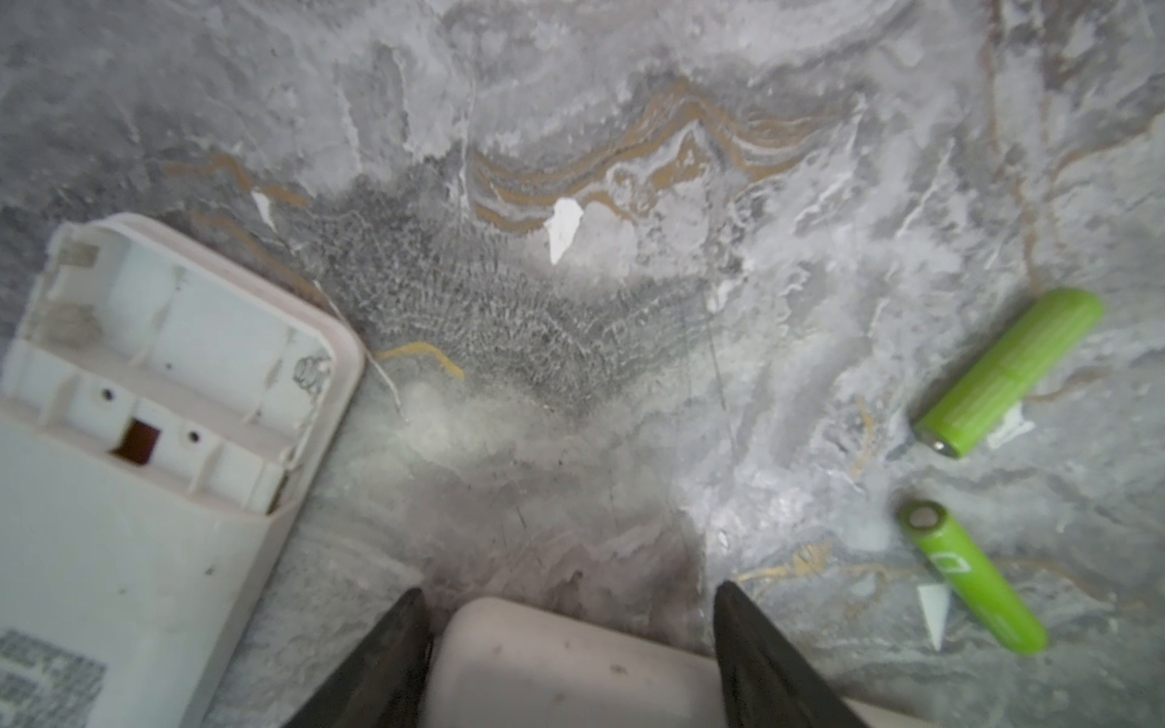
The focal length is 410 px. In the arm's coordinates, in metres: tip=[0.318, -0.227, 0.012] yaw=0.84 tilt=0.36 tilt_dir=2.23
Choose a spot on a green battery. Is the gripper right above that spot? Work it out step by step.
Green battery: at (1001, 392)
Spot straight below the gripper: (564, 595)
Offset right in the picture ≈ 0.096 m
Offset up in the picture ≈ 0.047 m
Picture right, in the arm's axes = (cos(yaw), sin(yaw)) = (cos(0.84), sin(0.84)) = (0.667, 0.745)
Picture up, in the arm's axes = (-sin(yaw), cos(yaw)) = (-0.745, 0.667)
Move = offset right × picture right + offset up × picture up = 0.096 × (0.667, 0.745) + 0.047 × (-0.745, 0.667) = (0.029, 0.103) m
Goal = tip + move = (0.318, -0.227) + (0.029, 0.103) = (0.347, -0.124) m
Length of the move = √(0.029² + 0.103²) = 0.107 m
Lined up (within 0.02 m)? 0.107 ≥ 0.02, so no
